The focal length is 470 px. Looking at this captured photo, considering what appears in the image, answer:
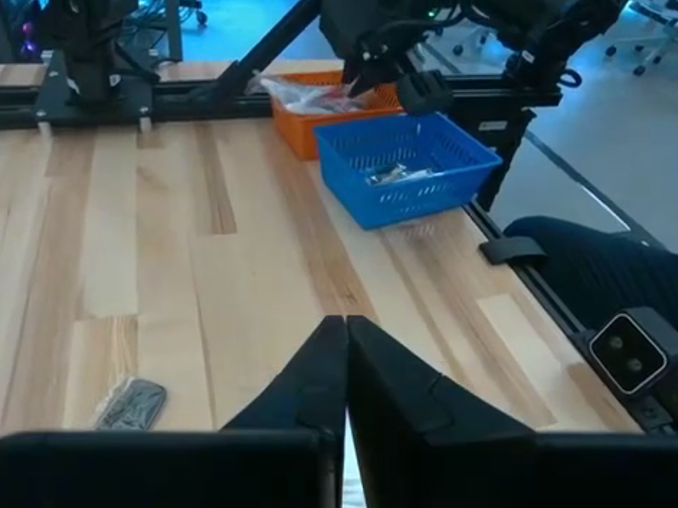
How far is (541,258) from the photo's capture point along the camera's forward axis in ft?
1.45

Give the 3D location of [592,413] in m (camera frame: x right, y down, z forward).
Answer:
(0.173, 0.109, 0.328)

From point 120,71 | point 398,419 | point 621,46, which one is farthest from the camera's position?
point 621,46

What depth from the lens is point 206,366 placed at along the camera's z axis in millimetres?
312

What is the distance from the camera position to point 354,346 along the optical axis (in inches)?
3.45

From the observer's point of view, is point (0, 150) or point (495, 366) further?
point (0, 150)

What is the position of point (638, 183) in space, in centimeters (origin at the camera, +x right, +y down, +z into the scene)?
(155.8, -36.9, 252.4)

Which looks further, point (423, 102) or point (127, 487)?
point (423, 102)

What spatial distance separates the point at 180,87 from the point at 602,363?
1.771 ft

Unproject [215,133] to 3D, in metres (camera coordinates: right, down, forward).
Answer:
(-0.148, -0.144, 0.548)

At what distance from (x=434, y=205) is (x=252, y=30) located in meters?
3.28

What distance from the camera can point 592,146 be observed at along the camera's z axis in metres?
2.79

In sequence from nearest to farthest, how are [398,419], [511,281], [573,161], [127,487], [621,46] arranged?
[127,487]
[398,419]
[511,281]
[573,161]
[621,46]

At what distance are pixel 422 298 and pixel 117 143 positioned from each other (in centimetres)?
37.6

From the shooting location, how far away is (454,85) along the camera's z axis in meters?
0.69

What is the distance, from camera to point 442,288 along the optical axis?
400 millimetres

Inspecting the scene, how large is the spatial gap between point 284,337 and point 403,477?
0.921 ft

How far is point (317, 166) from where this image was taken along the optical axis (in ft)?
1.70

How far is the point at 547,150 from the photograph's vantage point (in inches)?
105.16

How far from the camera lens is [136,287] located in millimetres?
355

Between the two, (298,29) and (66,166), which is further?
(298,29)

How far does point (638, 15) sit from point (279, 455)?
15.608 feet
